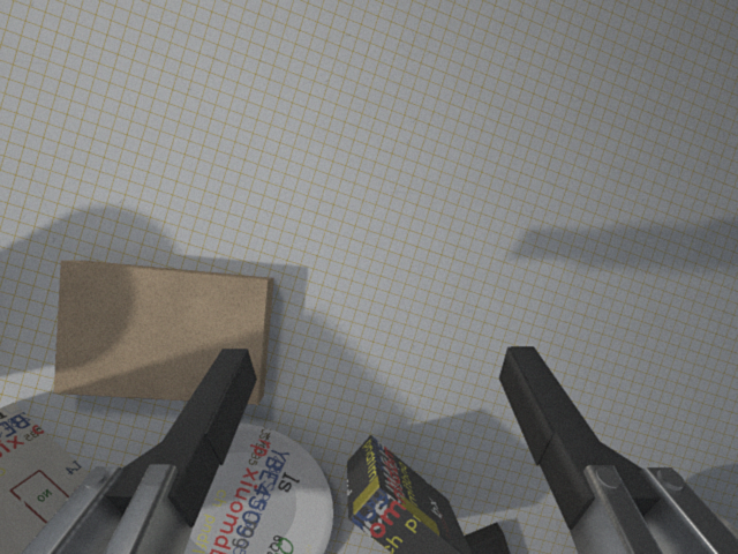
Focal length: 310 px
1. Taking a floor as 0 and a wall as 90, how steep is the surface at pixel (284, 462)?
around 23°
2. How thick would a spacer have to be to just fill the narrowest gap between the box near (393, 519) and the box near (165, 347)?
around 8.2 cm
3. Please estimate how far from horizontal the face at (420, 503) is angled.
around 90°
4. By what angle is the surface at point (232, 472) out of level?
around 0°
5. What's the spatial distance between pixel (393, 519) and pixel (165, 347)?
around 18.1 cm
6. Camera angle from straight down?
around 6°
